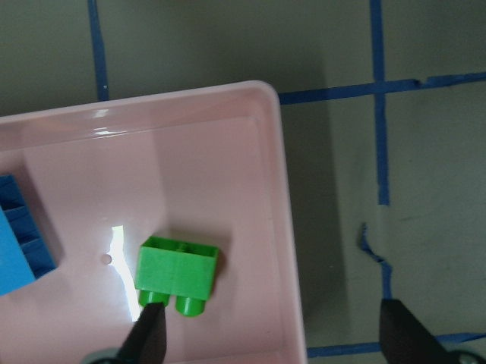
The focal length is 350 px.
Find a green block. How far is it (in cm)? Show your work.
Pixel: (172, 268)
Opposite edges: (136, 270), (213, 283)
Apparent size = √((213 - 136)² + (283 - 270)²) = 78 px
Real size ≈ 6.4 cm
Depth = focal length × real size / apparent size = 350 × 6.4 / 78 = 28.7 cm
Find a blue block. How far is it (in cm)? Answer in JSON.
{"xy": [26, 259], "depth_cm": 29.0}
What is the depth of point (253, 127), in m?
0.310
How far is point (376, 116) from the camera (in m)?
0.311
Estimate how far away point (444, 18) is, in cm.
30.1
